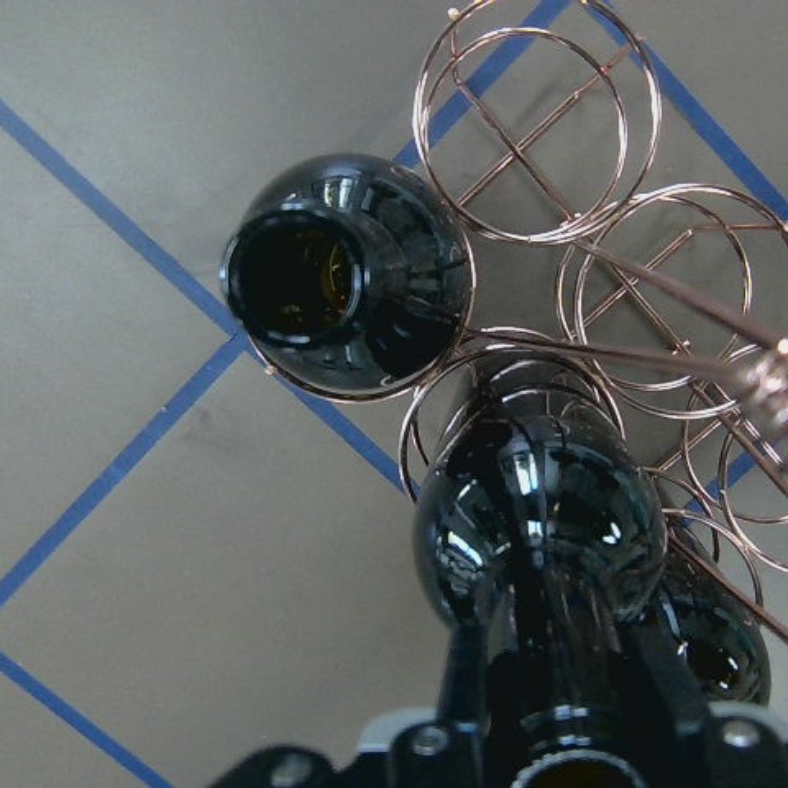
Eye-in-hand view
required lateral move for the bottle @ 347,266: left
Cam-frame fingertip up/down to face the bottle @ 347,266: up
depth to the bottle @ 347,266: 19.6 cm
